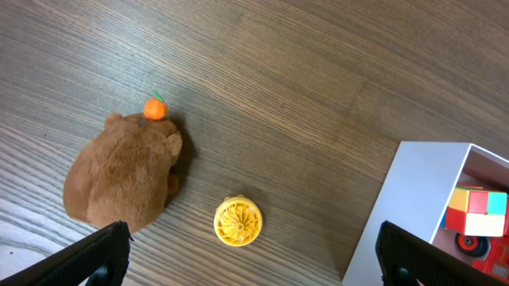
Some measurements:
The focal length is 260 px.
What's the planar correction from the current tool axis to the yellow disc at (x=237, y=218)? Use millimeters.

left by 18; down by 116

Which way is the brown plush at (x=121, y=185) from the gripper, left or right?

left

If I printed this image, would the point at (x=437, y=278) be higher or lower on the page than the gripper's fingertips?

lower

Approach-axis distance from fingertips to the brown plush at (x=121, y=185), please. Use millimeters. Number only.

93

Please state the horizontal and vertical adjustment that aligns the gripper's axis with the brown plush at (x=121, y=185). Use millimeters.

left by 103; down by 44

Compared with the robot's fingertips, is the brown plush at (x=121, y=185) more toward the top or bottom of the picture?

top

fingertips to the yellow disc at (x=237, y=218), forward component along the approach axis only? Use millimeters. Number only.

136

